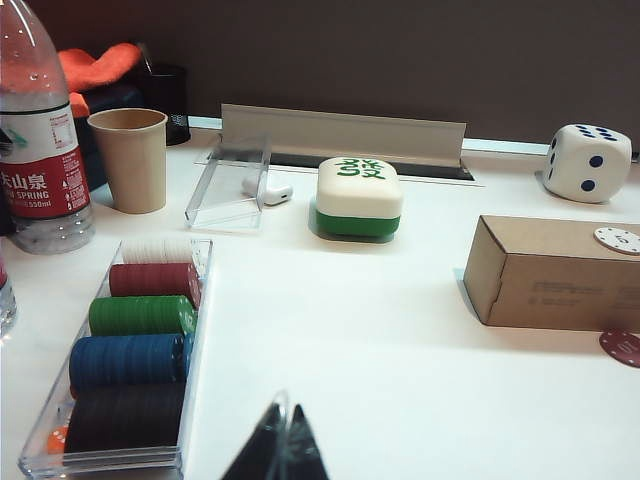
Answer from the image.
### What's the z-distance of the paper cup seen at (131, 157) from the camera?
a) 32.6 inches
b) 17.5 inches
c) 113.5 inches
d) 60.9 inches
b) 17.5 inches

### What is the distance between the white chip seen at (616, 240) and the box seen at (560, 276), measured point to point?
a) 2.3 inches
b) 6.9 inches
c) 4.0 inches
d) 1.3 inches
a) 2.3 inches

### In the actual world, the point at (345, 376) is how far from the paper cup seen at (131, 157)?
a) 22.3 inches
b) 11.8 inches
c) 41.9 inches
b) 11.8 inches

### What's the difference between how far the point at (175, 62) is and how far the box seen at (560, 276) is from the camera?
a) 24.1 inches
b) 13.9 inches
b) 13.9 inches

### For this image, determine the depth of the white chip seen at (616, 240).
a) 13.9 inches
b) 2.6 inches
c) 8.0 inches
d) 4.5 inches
a) 13.9 inches

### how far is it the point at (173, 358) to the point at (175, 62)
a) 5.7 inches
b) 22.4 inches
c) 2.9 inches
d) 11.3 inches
b) 22.4 inches

